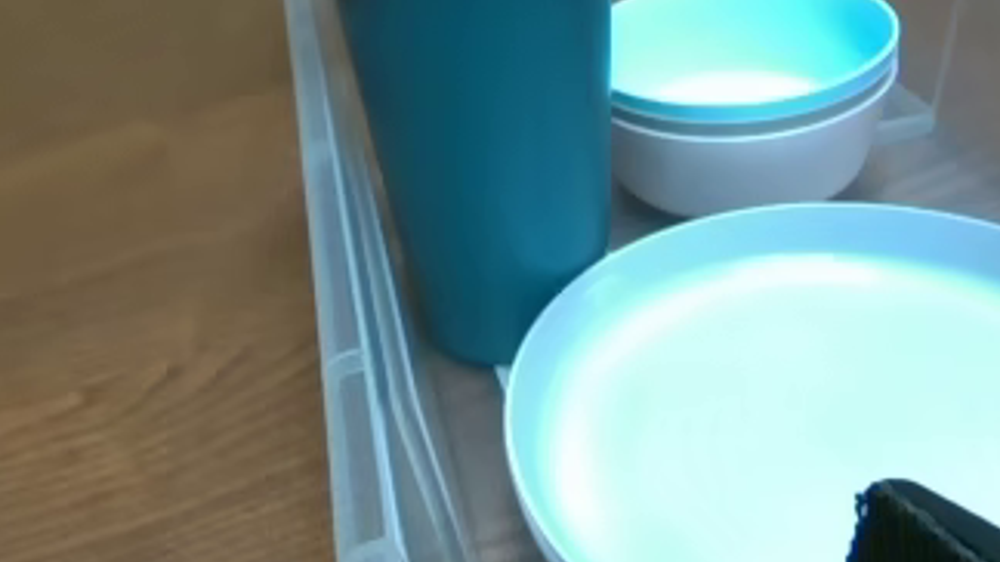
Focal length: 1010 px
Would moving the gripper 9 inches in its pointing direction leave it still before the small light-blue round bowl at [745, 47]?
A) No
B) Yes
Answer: B)
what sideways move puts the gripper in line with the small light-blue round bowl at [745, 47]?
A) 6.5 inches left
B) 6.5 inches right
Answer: B)
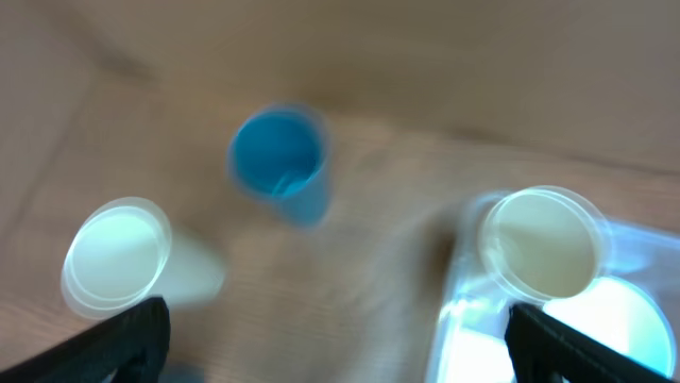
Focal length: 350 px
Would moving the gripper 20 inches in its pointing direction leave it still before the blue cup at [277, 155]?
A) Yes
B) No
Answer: B)
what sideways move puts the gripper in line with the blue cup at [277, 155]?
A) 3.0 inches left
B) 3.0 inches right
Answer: A)
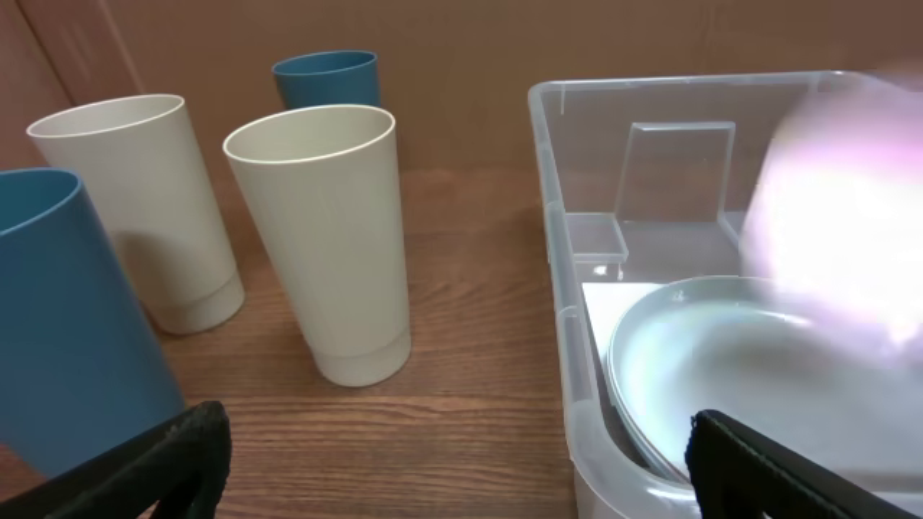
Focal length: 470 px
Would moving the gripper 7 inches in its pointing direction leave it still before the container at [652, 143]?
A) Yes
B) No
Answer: A)
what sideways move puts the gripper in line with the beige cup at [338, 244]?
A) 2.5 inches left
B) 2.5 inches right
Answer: A)
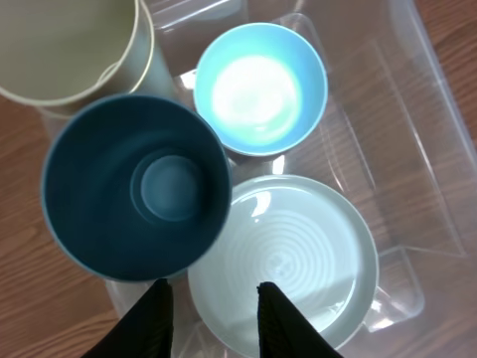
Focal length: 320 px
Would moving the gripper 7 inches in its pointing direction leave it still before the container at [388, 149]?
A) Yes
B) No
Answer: A)
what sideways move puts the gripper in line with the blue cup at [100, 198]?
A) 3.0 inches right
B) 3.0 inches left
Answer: B)
